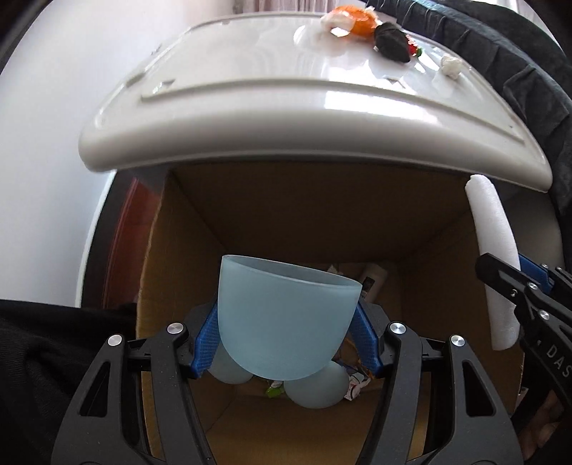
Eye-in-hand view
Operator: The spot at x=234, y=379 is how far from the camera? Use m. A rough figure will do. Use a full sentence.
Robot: From the lens, the spot at x=234, y=379 is about 0.09 meters away.
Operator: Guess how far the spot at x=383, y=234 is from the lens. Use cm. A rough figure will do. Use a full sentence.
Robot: From where the picture was taken, the spot at x=383, y=234 is about 29 centimeters away.
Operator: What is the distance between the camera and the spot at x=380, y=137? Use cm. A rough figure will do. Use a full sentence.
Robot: From the lens, the spot at x=380, y=137 is about 12 centimeters away.
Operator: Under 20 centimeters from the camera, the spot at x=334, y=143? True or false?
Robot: true
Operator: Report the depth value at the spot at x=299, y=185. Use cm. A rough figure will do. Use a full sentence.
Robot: From the lens, the spot at x=299, y=185 is about 19 centimeters away.
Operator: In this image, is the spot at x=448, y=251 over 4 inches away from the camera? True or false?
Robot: true
